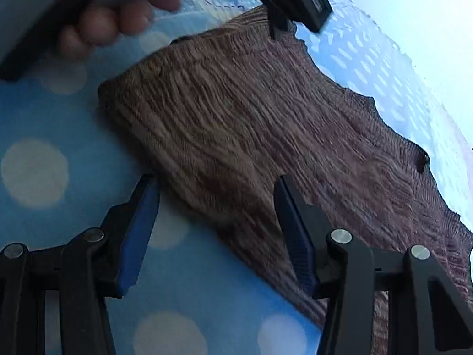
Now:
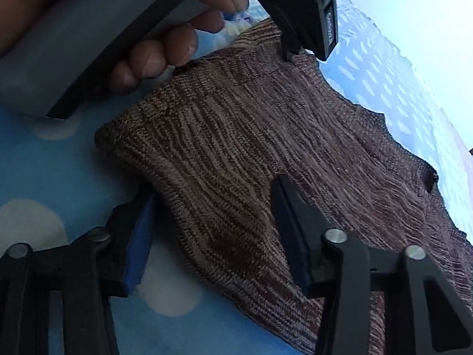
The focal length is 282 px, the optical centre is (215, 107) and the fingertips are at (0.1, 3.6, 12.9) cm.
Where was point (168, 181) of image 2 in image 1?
[155, 135]
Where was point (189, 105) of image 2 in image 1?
[179, 70]
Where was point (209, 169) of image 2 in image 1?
[196, 125]
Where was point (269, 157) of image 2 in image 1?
[253, 118]
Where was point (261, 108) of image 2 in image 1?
[247, 78]
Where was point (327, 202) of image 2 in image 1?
[309, 164]
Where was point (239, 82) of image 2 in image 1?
[228, 56]
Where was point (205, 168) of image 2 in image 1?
[192, 123]
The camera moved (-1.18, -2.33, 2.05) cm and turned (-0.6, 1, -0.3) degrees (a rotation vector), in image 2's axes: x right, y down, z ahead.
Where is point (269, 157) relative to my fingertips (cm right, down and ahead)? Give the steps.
In image 1: (253, 118)
Lens distortion: small
With the camera's turn undone = (253, 118) rotated by (0.6, -1, 0.3) degrees = (248, 115)
Disparity in y = 115 - 157 = -42 px
Pixels from centre = 115 - 107 = 8 px
Depth = (focal length * move down - pixels from centre * move ahead) / disparity = (282 * (-2.33) - 8 * 2.05) / (-42) = (-657.06 - 16.4) / (-42) = -673.46 / (-42) = 16.0 cm
Right of the camera ≈ 3.2 cm
Down from the camera ≈ 2.9 cm
Offset = (right, down, depth) - fingertips = (3.2, 2.9, 16.0) - (0.1, 3.6, 12.9) = (3.1, -0.7, 3.1) cm
Between the fingers? no
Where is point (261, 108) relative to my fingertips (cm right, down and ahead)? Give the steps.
In image 1: (247, 78)
Lens distortion: small
With the camera's turn undone = (247, 78) rotated by (0.6, -1, 0.3) degrees = (242, 75)
Disparity in y = 75 - 108 = -33 px
Pixels from centre = 75 - 107 = -32 px
Depth = (focal length * move down - pixels from centre * move ahead) / disparity = (282 * (-2.33) - (-32) * 2.05) / (-33) = (-657.06 - (-65.6)) / (-33) = -591.46 / (-33) = 17.9 cm
Right of the camera = (x - centre x) * depth / focal length = (261 - 215) * 17.9 / 282 = 2.9 cm
Down from the camera = (y - centre y) * depth / focal length = (108 - 107) * 17.9 / 282 = 0.1 cm
Offset = (right, down, depth) - fingertips = (2.9, 0.1, 17.9) - (0.1, 3.6, 12.9) = (2.8, -3.5, 5.0) cm
Between the fingers? no
